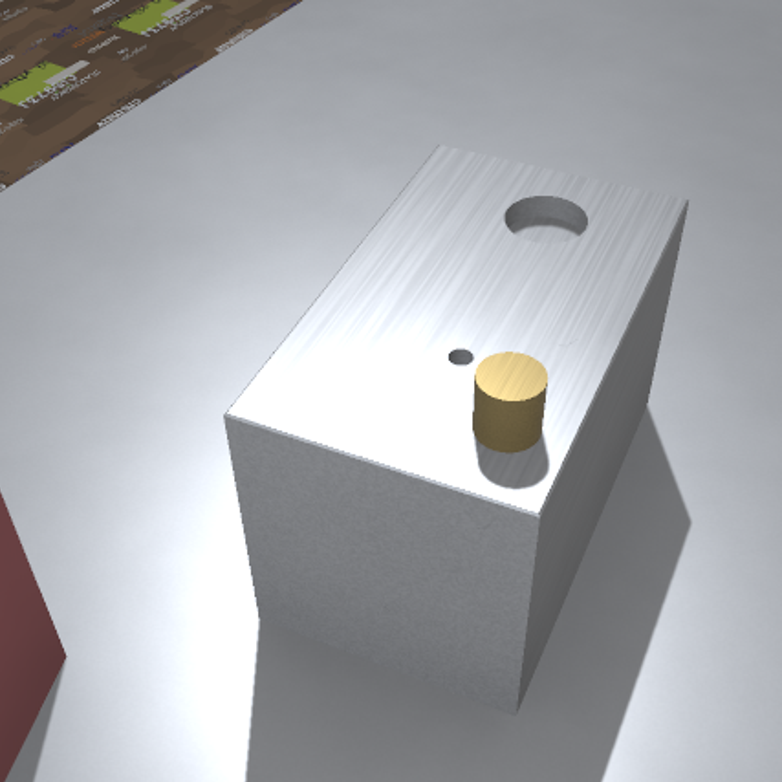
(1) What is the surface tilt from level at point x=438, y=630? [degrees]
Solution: 90°
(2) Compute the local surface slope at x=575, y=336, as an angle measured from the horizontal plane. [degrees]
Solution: 0°
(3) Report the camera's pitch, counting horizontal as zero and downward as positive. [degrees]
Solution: 43°
